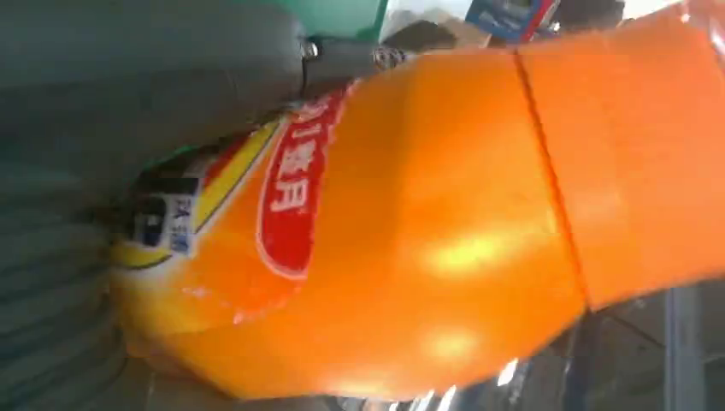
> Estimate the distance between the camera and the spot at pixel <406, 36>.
~85.2 centimetres.
